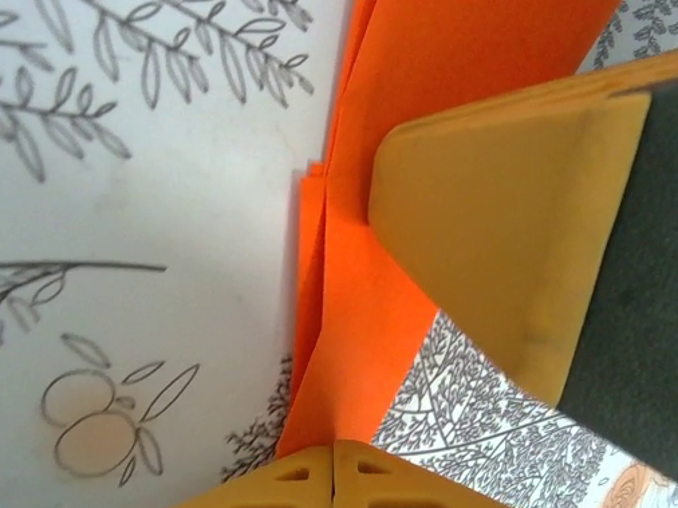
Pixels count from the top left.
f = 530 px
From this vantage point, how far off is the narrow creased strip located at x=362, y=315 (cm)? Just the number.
8.9
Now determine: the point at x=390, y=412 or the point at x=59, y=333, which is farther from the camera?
point at x=390, y=412
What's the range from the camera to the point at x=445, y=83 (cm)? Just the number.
8.7
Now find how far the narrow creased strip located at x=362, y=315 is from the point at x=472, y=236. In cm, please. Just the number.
2.9
